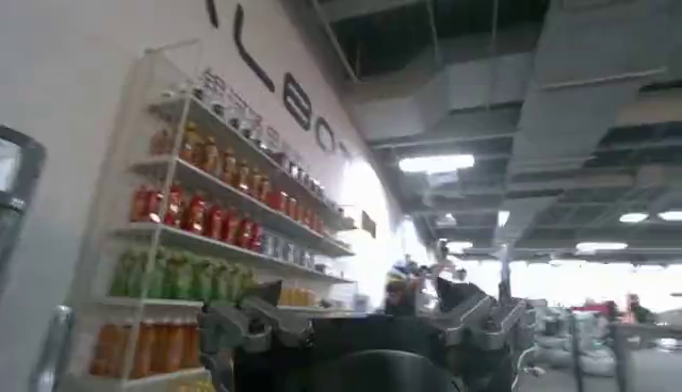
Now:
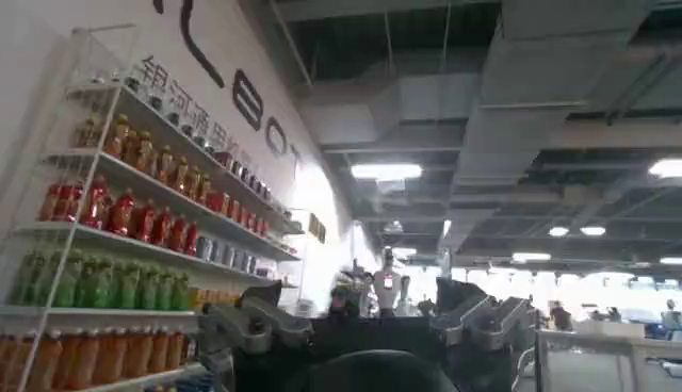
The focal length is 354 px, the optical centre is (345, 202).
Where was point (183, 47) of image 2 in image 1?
[238, 56]
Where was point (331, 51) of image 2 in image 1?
[375, 46]
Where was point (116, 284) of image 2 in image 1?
[193, 279]
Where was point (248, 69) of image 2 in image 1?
[296, 72]
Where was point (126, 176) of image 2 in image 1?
[197, 179]
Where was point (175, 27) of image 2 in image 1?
[229, 39]
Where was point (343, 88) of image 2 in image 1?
[389, 82]
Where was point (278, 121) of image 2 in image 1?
[326, 120]
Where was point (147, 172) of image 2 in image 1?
[215, 174]
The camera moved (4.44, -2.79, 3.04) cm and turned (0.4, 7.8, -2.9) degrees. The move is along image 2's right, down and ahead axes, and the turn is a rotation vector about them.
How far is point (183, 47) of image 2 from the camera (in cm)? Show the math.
Match in image 1: (238, 56)
Lens distortion: small
Corrected for the turn = (238, 56) rotated by (-0.4, -7.8, 2.9) degrees = (191, 45)
Shift in x = 191 - 183 = 8 px, too small to triangulate
Estimated depth ≈ 254.5 cm
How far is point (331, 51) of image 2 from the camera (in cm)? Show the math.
Match in image 1: (375, 46)
Lens distortion: small
Corrected for the turn = (375, 46) rotated by (-0.4, -7.8, 2.9) degrees = (334, 50)
Shift in x = 334 - 331 = 3 px, too small to triangulate
Estimated depth ≈ 489.9 cm
